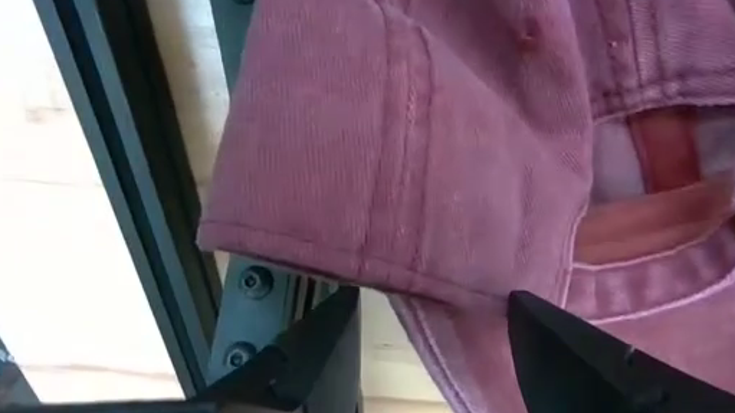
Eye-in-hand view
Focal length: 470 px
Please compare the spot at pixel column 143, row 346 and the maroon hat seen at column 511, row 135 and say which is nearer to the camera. maroon hat seen at column 511, row 135
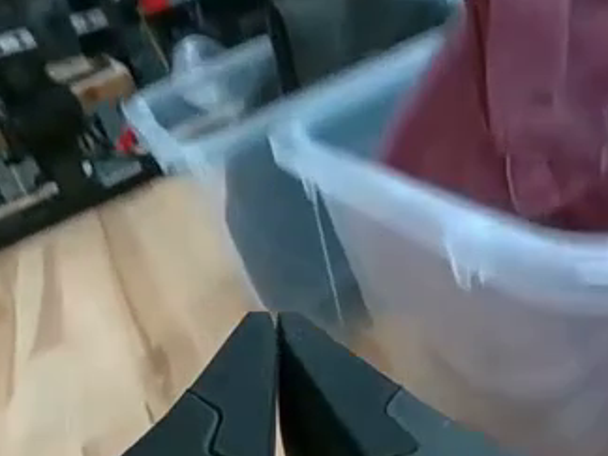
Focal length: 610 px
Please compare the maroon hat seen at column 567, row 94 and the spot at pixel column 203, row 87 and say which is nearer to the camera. maroon hat seen at column 567, row 94
